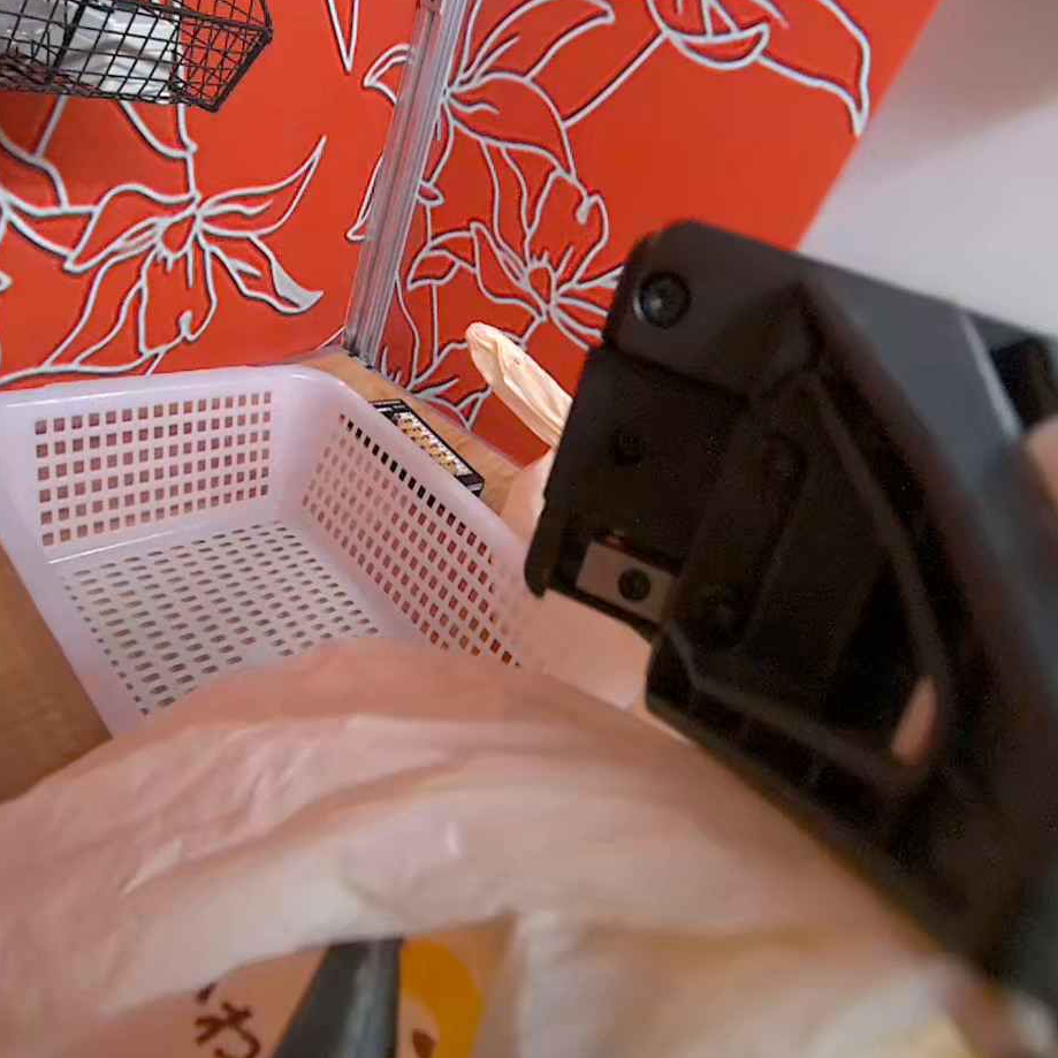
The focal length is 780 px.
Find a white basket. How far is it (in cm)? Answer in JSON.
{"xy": [226, 520], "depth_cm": 57.5}
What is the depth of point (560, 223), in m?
0.81
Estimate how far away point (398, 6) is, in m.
0.77
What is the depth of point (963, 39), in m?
0.11
